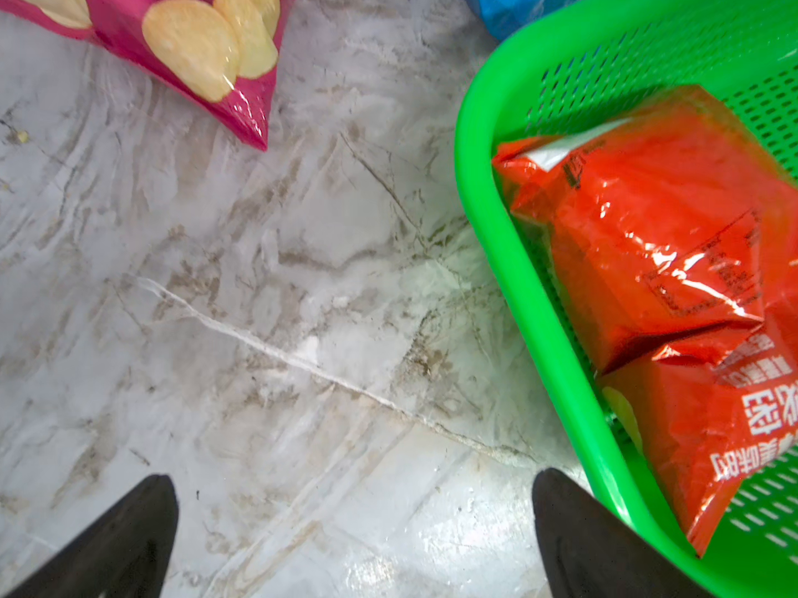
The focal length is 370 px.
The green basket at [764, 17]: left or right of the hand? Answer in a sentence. In this image, the green basket at [764, 17] sits on the gripper's right.
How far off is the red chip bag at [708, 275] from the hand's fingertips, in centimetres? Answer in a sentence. The separation between the fingertips and the red chip bag at [708, 275] measures 17.3 centimetres.
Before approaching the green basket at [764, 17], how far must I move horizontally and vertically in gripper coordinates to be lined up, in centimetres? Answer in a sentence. To line the gripper up with the green basket at [764, 17] in its own frame, it should move 23.5 centimetres right and 11.7 centimetres up.
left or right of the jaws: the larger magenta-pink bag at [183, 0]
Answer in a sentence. With the gripper as reference, the larger magenta-pink bag at [183, 0] sits to the left.
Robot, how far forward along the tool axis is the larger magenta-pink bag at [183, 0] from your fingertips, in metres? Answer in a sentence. In the gripper's forward direction, the gap from the tips to the larger magenta-pink bag at [183, 0] measures 0.193 metres.
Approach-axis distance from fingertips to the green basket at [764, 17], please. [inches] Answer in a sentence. The fingertips would draw even with the green basket at [764, 17] after a forward move of 7.5 inches.
